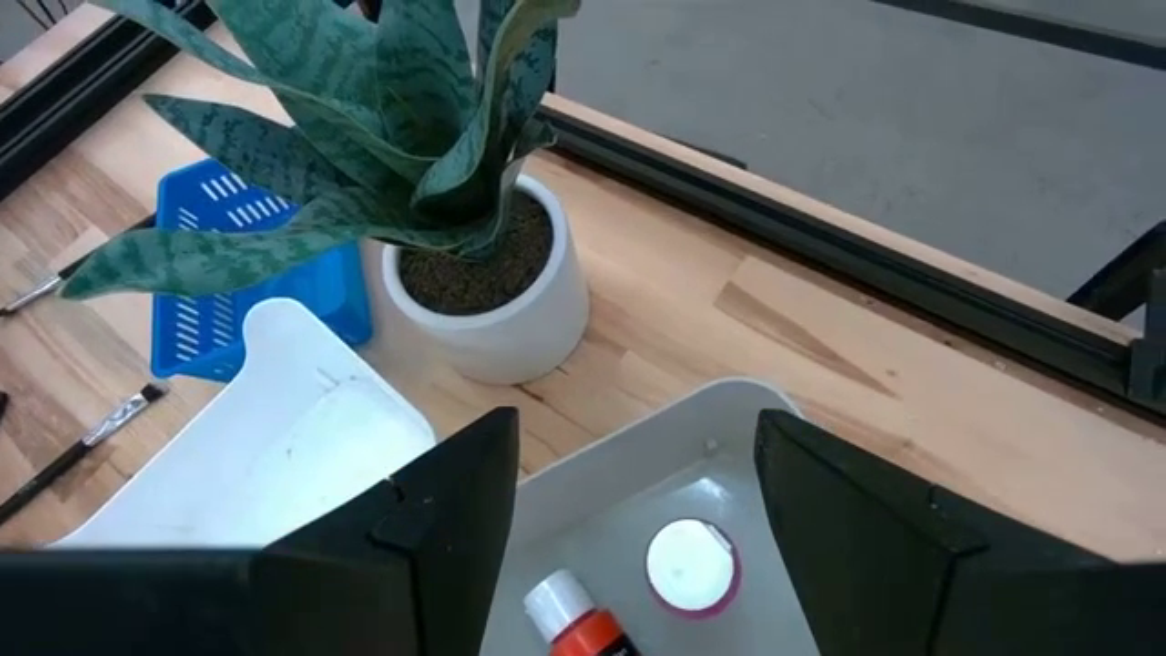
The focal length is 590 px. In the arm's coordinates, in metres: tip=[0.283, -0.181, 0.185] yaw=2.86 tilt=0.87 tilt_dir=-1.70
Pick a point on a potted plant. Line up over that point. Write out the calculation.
Potted plant: at (394, 161)
Going straight down, the gripper lands at: (668, 527)
Error right in the picture ~ -0.083 m
Error up in the picture ~ 0.114 m
Picture right, in the arm's axes = (cos(yaw), sin(yaw)) = (cos(2.86), sin(2.86)) = (-0.961, 0.278)
Picture up, in the arm's axes = (-sin(yaw), cos(yaw)) = (-0.278, -0.961)
Move = error right * picture right + error up * picture up = -0.083 * (-0.961, 0.278) + 0.114 * (-0.278, -0.961) = (0.048, -0.133) m
Target = tip + move = (0.283, -0.181) + (0.048, -0.133) = (0.331, -0.314) m
Length of the move = sqrt(0.048**2 + (-0.133)**2) = 0.141 m
Lined up already (within 0.02 m)? 0.141 >= 0.02, so no
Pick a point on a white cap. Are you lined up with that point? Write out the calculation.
White cap: at (556, 602)
Going straight down, the gripper lands at: (668, 527)
Error right in the picture ~ -0.052 m
Error up in the picture ~ -0.017 m
Picture right, in the arm's axes = (cos(yaw), sin(yaw)) = (cos(2.86), sin(2.86)) = (-0.961, 0.278)
Picture up, in the arm's axes = (-sin(yaw), cos(yaw)) = (-0.278, -0.961)
Move = error right * picture right + error up * picture up = -0.052 * (-0.961, 0.278) + (-0.017) * (-0.278, -0.961) = (0.055, 0.002) m
Target = tip + move = (0.283, -0.181) + (0.055, 0.002) = (0.338, -0.179) m
Length of the move = sqrt(0.055**2 + 0.002**2) = 0.055 m
Lined up (within 0.02 m)? 0.055 >= 0.02, so no
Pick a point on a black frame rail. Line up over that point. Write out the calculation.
Black frame rail: at (1083, 358)
Going straight down, the gripper lands at: (668, 527)
Error right in the picture ~ 0.196 m
Error up in the picture ~ 0.086 m
Picture right, in the arm's axes = (cos(yaw), sin(yaw)) = (cos(2.86), sin(2.86)) = (-0.961, 0.278)
Picture up, in the arm's axes = (-sin(yaw), cos(yaw)) = (-0.278, -0.961)
Move = error right * picture right + error up * picture up = 0.196 * (-0.961, 0.278) + 0.086 * (-0.278, -0.961) = (-0.212, -0.028) m
Target = tip + move = (0.283, -0.181) + (-0.212, -0.028) = (0.071, -0.209) m
Length of the move = sqrt((-0.212)**2 + (-0.028)**2) = 0.214 m
Lined up already (within 0.02 m)? 0.214 >= 0.02, so no
